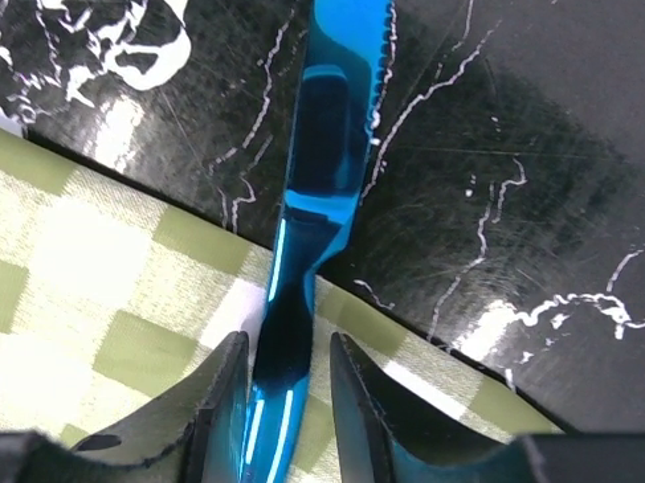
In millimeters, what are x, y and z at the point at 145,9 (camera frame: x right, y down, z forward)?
(-44, -58, 130)

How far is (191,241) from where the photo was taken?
139 mm

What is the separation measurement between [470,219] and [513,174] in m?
0.015

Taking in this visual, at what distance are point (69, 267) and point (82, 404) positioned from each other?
0.149ft

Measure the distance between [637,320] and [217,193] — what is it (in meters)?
0.123

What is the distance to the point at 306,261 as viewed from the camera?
0.135 meters

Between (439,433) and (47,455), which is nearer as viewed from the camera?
(47,455)

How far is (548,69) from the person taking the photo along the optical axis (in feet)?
0.435

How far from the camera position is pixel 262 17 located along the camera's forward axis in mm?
130

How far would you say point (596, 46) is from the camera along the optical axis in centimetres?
13.1

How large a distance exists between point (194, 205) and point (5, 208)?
0.049 meters

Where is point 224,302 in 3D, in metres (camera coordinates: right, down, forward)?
(-0.027, 0.017, 0.143)

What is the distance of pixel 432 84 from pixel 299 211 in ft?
0.150

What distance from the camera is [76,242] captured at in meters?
0.136

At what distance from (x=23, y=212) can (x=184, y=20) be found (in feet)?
0.212

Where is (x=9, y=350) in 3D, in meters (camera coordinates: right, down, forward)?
(-0.093, 0.032, 0.147)

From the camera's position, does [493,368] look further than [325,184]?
Yes

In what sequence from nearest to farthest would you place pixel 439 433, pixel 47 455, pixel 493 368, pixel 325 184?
pixel 47 455
pixel 439 433
pixel 325 184
pixel 493 368

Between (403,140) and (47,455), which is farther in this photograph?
(403,140)

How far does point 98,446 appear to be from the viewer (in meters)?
0.068

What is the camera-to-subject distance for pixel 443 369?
0.145 m

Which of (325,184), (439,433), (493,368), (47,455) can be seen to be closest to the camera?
(47,455)

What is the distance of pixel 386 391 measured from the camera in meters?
0.099
